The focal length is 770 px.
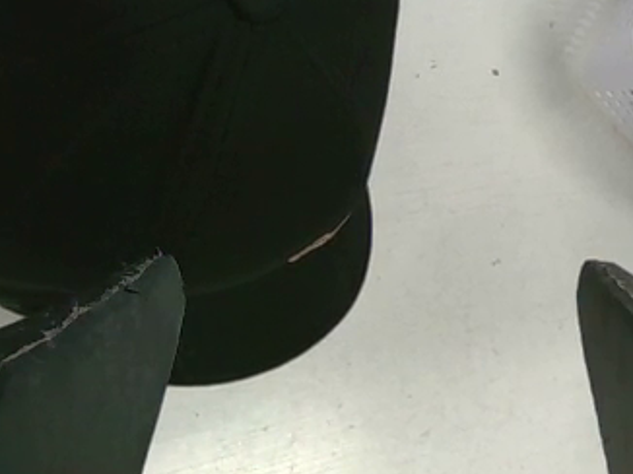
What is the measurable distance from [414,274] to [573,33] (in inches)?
9.79

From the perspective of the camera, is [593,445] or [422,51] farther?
[593,445]

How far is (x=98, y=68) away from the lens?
0.188 m

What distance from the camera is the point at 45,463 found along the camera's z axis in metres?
0.101

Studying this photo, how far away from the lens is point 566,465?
564 mm

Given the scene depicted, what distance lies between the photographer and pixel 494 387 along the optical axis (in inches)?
21.30

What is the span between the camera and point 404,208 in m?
0.517

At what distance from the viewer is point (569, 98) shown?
1.928 feet

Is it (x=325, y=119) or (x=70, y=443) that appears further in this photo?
(x=325, y=119)

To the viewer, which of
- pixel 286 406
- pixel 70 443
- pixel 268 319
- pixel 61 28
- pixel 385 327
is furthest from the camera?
pixel 385 327

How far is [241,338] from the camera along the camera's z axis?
0.349 metres

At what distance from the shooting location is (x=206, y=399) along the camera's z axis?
454 mm

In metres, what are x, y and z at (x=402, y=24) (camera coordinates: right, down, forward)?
(0.061, -0.149, 0.524)

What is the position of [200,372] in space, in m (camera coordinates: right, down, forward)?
(-0.050, 0.059, 0.349)

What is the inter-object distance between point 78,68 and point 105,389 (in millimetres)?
97

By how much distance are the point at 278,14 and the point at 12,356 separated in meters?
0.121
